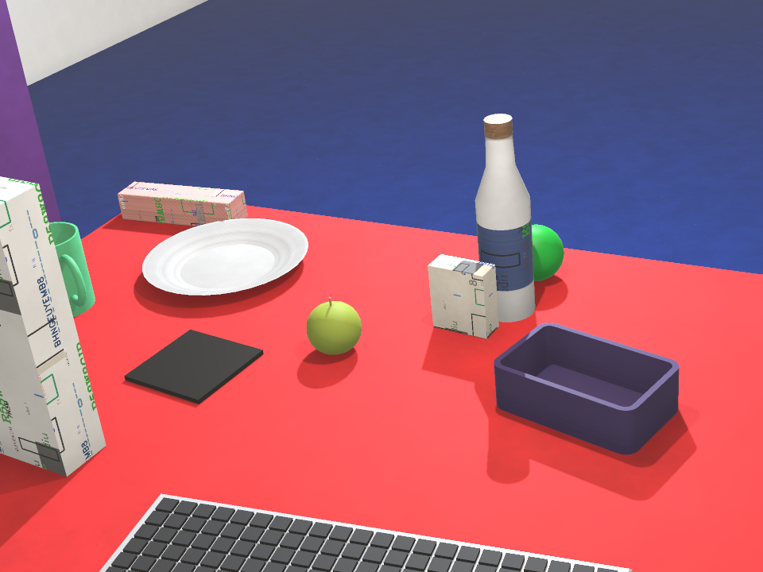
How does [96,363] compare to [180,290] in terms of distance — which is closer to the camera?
[96,363]

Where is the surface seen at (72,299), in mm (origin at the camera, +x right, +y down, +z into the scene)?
(-372, 16, 1444)

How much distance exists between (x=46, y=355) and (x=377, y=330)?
39.1 centimetres

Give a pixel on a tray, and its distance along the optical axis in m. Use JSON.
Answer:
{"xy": [590, 376], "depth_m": 1.226}

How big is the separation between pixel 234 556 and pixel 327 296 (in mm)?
480

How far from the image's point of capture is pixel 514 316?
1341mm

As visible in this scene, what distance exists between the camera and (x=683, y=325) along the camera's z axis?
4.270ft

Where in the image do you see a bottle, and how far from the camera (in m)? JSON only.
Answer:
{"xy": [505, 222], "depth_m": 1.286}

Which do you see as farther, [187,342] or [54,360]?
[187,342]

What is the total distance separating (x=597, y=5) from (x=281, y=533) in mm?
3908

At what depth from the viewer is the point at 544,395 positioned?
45.14 inches

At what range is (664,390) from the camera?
1126 millimetres

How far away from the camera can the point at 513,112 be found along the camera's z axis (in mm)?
3694

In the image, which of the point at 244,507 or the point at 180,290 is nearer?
the point at 244,507

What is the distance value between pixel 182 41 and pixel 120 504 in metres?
3.853

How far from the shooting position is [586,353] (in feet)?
3.992

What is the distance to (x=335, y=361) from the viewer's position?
1307 millimetres

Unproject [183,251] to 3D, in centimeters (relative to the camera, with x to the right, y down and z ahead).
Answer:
(-26.0, -4.5, 156.9)

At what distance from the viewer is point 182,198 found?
1.647 m
